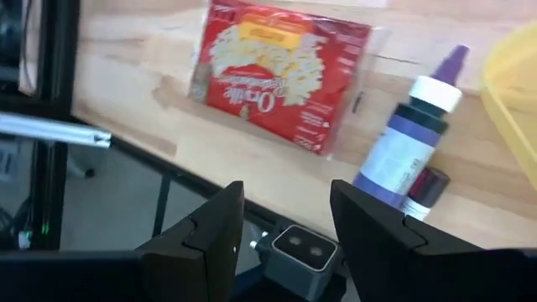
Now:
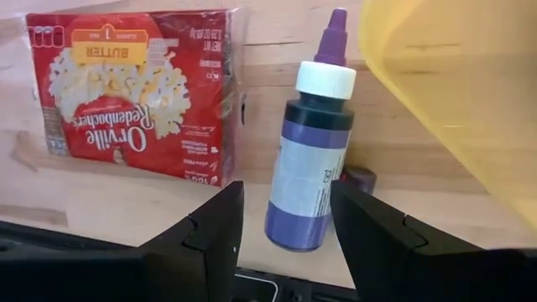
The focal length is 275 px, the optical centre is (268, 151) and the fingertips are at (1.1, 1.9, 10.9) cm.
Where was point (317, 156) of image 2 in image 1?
[412, 147]
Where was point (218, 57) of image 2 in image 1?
[353, 58]
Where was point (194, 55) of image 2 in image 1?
[335, 52]
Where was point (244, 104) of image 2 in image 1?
[360, 97]
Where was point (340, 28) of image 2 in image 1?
[458, 59]
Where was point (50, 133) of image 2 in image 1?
[196, 82]
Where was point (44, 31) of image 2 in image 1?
[222, 9]
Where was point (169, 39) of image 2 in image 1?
[319, 36]
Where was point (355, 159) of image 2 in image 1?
[435, 163]
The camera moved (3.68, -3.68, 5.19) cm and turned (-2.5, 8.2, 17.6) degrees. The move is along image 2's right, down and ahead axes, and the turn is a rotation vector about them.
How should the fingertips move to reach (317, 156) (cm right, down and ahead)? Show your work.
In image 1: (412, 147)
Lens distortion: small
Without the rotation = (412, 147) rotated by (2.5, -8.2, -17.6) degrees = (357, 101)
Shift in y = 101 - 156 = -55 px
Pixels from centre = 101 - 151 = -50 px
Depth = (focal length * move down - pixels from centre * move ahead) / shift = (275 * (-3.68) - (-50) * 5.19) / (-55) = (-1012 - (-259.5)) / (-55) = -752.5 / (-55) = 13.7 cm
Right of the camera = (x - centre x) * depth / focal length = (317 - 268) * 13.7 / 275 = 2.4 cm
Down from the camera = (y - centre y) * depth / focal length = (156 - 151) * 13.7 / 275 = 0.2 cm
From the fingertips = (right, down, depth) - fingertips = (2.4, 0.2, 13.7) - (1.1, 1.9, 10.9) = (1.3, -1.7, 2.8) cm
If I closed now, would that point be between the fingertips? no
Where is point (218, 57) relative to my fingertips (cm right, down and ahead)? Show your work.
In image 1: (353, 58)
Lens distortion: small
Without the rotation = (353, 58) rotated by (2.5, -8.2, -17.6) degrees = (280, 32)
Shift in x = 280 - 218 = 62 px
Pixels from centre = 280 - 268 = 12 px
Depth = (focal length * move right - pixels from centre * move ahead) / shift = (275 * 3.68 - 12 * 5.19) / 62 = (1012 - 62.28) / 62 = 949.72 / 62 = 15.3 cm
Right of the camera = (x - centre x) * depth / focal length = (218 - 268) * 15.3 / 275 = -2.8 cm
Down from the camera = (y - centre y) * depth / focal length = (57 - 151) * 15.3 / 275 = -5.2 cm
From the fingertips = (right, down, depth) - fingertips = (-2.8, -5.2, 15.3) - (1.1, 1.9, 10.9) = (-3.9, -7.1, 4.4) cm
If I closed now, would that point be between the fingertips? no
